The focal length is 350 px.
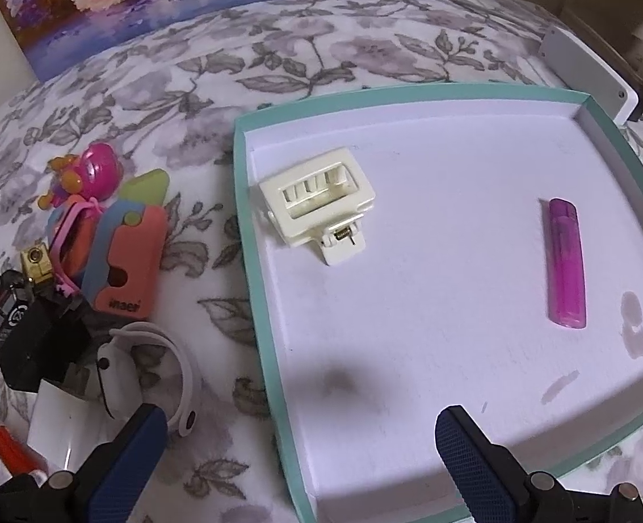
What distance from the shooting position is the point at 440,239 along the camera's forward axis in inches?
7.28

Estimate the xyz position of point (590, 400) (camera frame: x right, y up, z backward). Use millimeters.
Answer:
(153, -70, -140)

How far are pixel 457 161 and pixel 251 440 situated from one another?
20.2cm

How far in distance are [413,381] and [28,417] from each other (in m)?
0.243

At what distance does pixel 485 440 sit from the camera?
0.267 ft

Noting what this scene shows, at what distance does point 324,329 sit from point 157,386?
0.094 m

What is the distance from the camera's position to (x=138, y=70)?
296mm

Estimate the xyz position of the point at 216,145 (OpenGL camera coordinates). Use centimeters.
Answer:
(-7.2, 8.4, -22.9)

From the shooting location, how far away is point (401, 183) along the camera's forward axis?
0.202 metres

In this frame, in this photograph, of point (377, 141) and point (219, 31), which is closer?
point (377, 141)

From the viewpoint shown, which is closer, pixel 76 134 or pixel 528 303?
pixel 528 303

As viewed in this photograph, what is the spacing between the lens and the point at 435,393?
151 mm

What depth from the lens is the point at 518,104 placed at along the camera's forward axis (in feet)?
0.720

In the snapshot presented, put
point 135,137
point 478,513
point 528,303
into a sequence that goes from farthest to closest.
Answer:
point 135,137
point 528,303
point 478,513

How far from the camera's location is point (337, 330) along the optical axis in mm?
167

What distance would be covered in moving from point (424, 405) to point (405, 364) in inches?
0.86

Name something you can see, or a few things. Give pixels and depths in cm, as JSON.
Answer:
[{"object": "purple lighter", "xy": [567, 266], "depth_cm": 16.5}, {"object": "cream clip", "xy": [320, 203], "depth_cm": 17.1}, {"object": "pink-and-blue case", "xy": [127, 260], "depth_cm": 16.9}]

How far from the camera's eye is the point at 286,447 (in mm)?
124
